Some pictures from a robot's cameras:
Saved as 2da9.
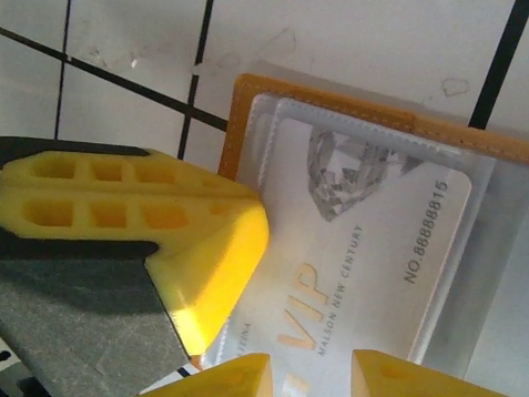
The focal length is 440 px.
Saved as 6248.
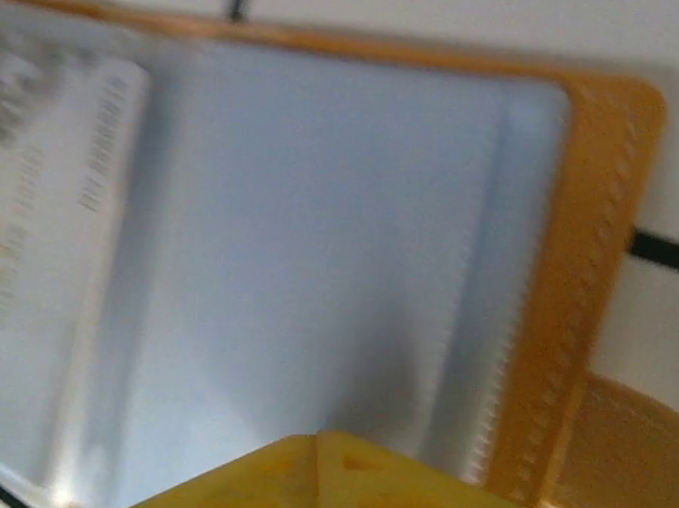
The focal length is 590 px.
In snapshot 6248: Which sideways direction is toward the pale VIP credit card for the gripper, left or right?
left
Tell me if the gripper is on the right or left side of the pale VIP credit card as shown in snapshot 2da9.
left
